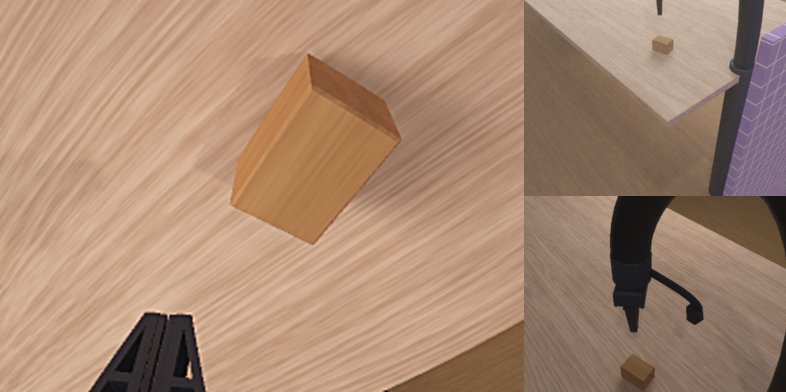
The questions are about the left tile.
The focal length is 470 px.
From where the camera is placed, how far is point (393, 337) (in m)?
0.318

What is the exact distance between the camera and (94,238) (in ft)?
0.917

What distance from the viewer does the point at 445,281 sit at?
285mm

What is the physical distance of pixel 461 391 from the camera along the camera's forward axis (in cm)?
176.1

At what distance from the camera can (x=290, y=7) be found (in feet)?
0.647

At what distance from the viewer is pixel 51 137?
0.240 meters

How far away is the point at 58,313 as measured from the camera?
0.325m

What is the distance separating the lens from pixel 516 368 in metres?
1.662

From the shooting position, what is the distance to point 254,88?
22.0 cm
